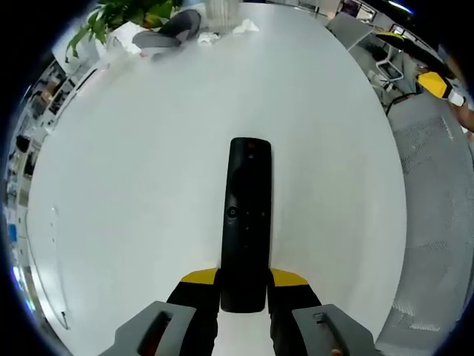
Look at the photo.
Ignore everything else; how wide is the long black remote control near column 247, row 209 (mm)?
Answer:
Somewhere near 34mm.
